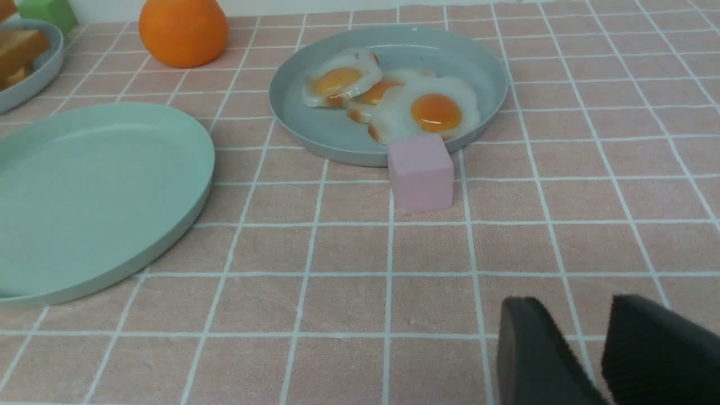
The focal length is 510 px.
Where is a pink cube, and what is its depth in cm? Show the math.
Position in the image: (421, 172)
Edges: (416, 136), (427, 211)
Apparent size = sqrt((427 - 416)^2 + (211 - 136)^2) = 76 px
Physical size ≈ 4.7 cm
Distance from the camera = focal length * physical size / apparent size = 510 * 4.7 / 76 = 31.5 cm
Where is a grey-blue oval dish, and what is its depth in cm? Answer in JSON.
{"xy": [484, 62], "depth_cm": 42.5}
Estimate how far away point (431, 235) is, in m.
0.307
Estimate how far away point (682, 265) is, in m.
0.278
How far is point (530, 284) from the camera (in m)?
0.277
